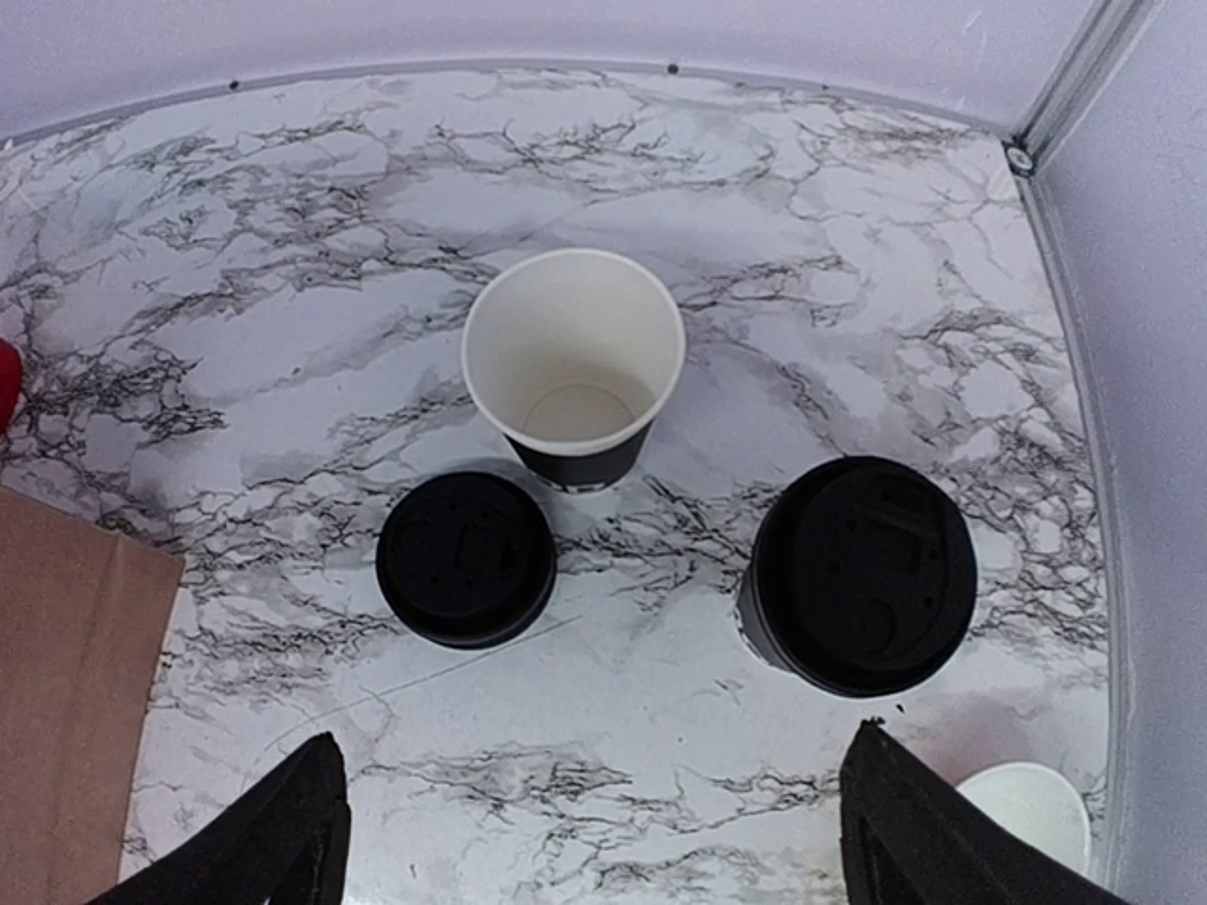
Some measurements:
A grasp on the loose black lid requires a jaw opening of about 8.8cm.
The takeout coffee is at a depth of 20.5cm.
From the viewpoint of this photo, the loose black lid is 30.2cm away.
